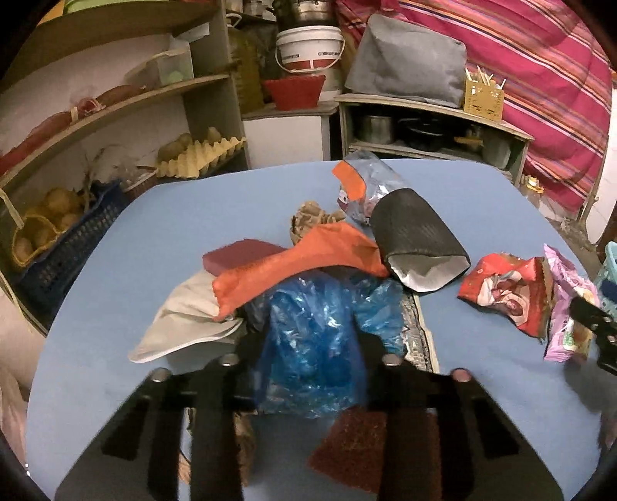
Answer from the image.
**Give the 3D distance separating pixel (295, 423) and the maroon sponge at pixel (239, 256). Report lengths in cm. Digits only.**
14.0

**What is the depth separation between the white cloth at pixel (185, 320) and pixel (233, 230), the farther of the two, in cm? Digits only.**
10.8

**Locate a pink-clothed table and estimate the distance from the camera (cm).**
not in view

**Which has the larger distance to the camera, the blue table at pixel (173, 215) or pixel (420, 300)?**
blue table at pixel (173, 215)

**Say the depth of pixel (356, 261). Report lengths in cm. Digits only.**
14.5

**Give the 3D distance separating pixel (120, 194) and pixel (295, 292). Report lengths in cm. Digits only.**
54.1

